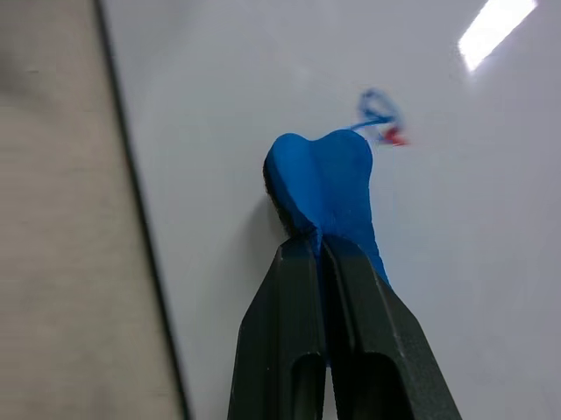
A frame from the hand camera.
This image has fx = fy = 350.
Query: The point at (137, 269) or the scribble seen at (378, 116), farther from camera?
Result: point at (137, 269)
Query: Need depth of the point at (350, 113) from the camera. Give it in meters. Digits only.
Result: 0.127
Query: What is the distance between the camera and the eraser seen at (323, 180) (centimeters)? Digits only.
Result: 11.5
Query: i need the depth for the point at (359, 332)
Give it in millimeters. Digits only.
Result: 62
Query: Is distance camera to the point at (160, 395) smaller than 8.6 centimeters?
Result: no
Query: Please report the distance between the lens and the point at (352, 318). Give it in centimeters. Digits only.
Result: 6.4
